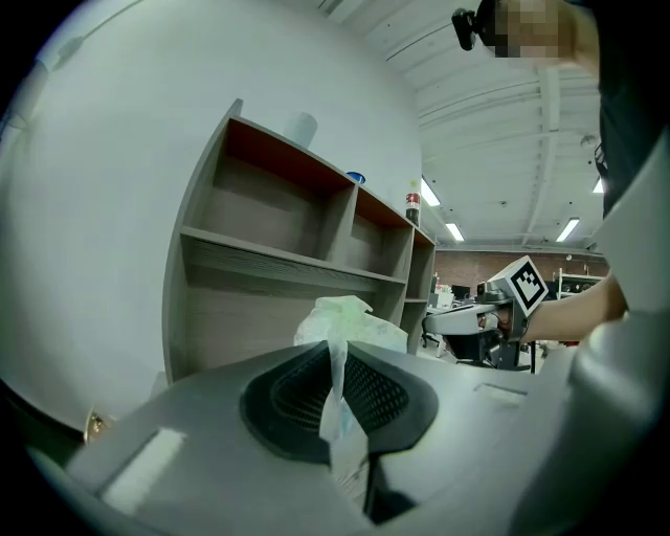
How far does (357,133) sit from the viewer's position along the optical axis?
538 mm

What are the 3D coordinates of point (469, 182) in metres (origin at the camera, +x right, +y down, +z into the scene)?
(2.294, -1.413, 2.019)

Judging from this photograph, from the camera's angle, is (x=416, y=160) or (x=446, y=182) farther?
(x=446, y=182)

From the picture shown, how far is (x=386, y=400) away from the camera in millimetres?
61

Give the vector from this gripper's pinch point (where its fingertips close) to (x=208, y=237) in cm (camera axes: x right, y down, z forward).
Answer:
(-19.3, -9.5, 8.6)

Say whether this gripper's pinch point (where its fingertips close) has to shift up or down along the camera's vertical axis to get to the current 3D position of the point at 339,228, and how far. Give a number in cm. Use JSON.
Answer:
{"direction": "up", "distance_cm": 14.4}

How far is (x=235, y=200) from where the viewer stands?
0.315 meters

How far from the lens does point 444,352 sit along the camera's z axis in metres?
2.303

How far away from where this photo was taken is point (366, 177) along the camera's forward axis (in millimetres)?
578

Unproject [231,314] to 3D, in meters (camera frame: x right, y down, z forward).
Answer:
(-0.240, 0.115, 0.324)

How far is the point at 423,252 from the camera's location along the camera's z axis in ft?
2.414

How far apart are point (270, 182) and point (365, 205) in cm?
28.2

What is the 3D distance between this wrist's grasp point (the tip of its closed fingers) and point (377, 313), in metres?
0.533

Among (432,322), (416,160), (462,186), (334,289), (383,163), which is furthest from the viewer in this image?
(462,186)

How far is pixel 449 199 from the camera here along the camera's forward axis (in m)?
2.684

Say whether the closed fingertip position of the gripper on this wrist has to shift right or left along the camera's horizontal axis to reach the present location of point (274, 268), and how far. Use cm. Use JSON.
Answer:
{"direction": "left", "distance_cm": 15.7}

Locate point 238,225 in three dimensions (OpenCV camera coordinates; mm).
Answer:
(-221, -92, 326)

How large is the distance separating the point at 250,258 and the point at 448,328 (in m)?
0.401

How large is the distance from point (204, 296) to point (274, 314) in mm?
175

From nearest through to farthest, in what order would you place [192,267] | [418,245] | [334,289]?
[192,267] < [334,289] < [418,245]

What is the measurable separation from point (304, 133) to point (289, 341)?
0.543 m

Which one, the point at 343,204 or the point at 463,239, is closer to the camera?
the point at 343,204

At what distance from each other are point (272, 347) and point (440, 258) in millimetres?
5925

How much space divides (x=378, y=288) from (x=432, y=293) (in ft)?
7.731

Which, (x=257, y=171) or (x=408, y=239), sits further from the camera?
(x=408, y=239)

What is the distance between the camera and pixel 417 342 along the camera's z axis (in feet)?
2.233

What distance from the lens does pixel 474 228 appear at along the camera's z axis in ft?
11.064
